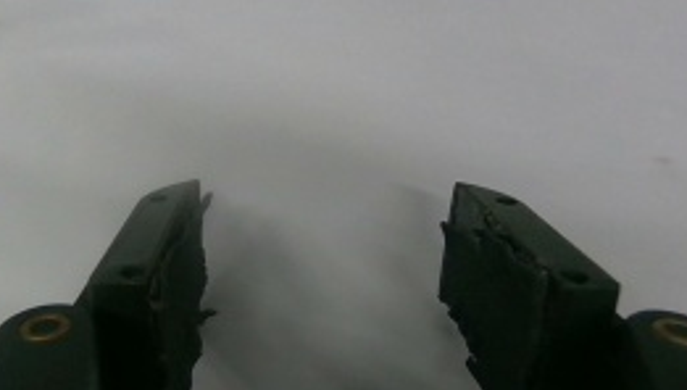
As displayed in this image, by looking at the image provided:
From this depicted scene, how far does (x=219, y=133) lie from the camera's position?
14.7 cm

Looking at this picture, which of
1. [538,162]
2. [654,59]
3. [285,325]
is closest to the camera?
[285,325]

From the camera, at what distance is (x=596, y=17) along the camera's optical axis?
0.181 meters

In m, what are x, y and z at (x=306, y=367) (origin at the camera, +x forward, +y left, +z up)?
(0.125, 0.008, -0.038)

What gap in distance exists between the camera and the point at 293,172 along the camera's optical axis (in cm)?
14.5

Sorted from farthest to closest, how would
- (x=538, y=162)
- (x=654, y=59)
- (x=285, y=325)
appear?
1. (x=654, y=59)
2. (x=538, y=162)
3. (x=285, y=325)

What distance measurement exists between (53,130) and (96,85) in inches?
0.67

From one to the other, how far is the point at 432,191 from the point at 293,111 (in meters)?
0.042

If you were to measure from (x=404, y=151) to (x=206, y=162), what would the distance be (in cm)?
5.1

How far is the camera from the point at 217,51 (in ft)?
0.519

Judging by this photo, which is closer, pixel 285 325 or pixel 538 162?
pixel 285 325

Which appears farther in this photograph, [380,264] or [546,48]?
[546,48]

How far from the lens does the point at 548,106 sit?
164 mm

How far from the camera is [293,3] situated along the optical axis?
169 mm

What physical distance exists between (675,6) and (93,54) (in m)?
0.173

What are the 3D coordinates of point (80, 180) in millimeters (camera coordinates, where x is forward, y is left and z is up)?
(136, 66, 4)

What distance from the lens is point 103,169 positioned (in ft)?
0.453

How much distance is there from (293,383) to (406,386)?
25 millimetres

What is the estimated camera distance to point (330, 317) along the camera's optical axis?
0.427 ft

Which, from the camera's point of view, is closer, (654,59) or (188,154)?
(188,154)

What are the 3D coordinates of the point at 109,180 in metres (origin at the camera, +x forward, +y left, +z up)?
(0.137, 0.059, 0.004)

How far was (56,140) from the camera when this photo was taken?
139 millimetres
